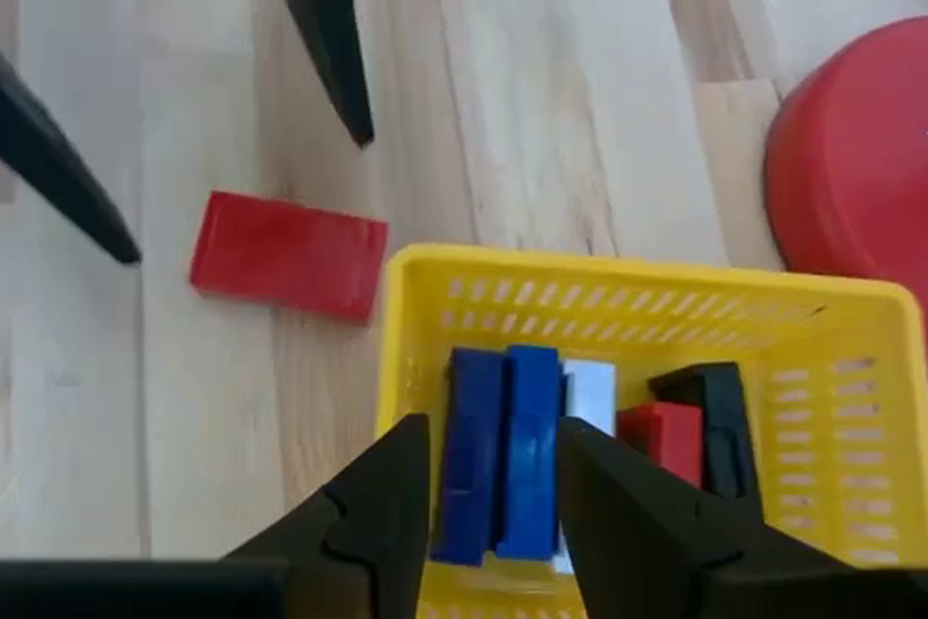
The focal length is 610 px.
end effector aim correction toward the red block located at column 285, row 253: Left by 6 cm, then up by 1 cm
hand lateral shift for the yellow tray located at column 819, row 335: Right by 11 cm
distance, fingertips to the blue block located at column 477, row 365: 7 cm
